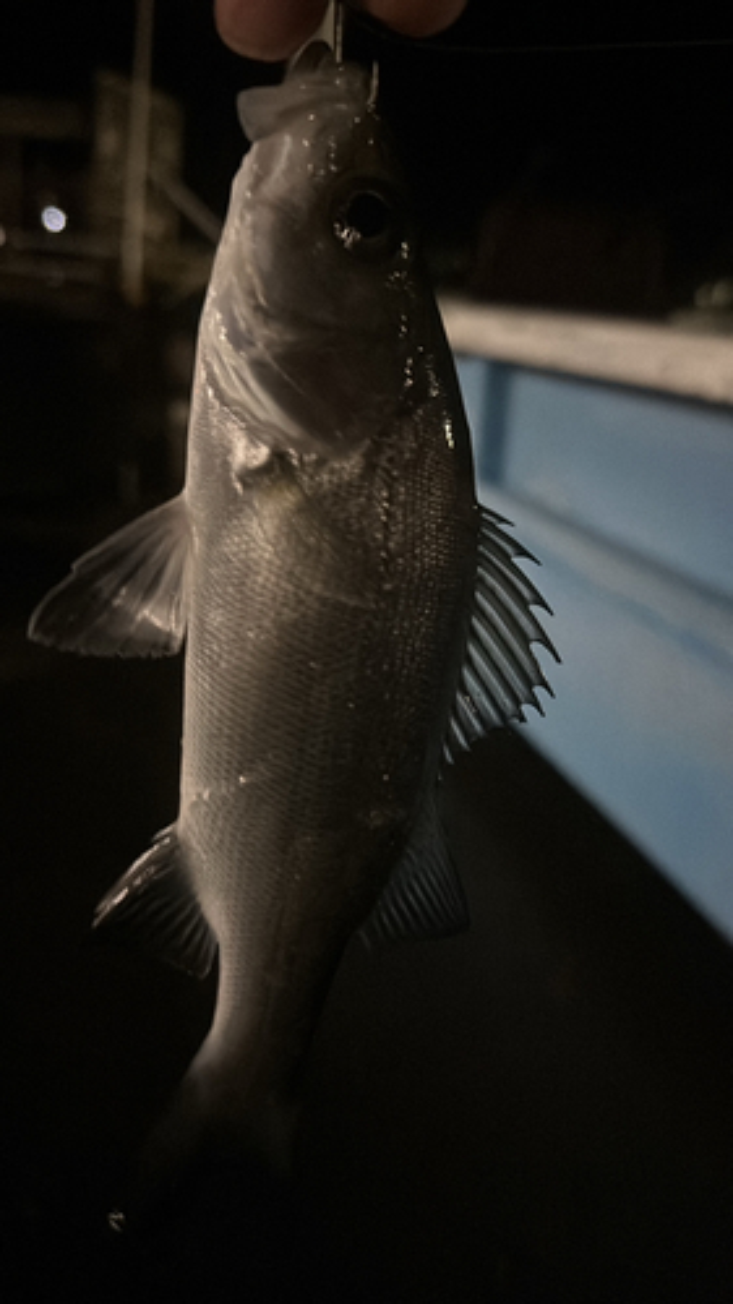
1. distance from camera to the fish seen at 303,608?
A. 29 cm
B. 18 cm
B
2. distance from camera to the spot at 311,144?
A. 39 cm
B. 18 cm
B
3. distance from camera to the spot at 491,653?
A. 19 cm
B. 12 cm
A
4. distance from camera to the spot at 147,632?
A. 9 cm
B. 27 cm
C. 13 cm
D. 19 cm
D
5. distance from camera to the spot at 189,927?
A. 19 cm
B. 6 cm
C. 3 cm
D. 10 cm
A
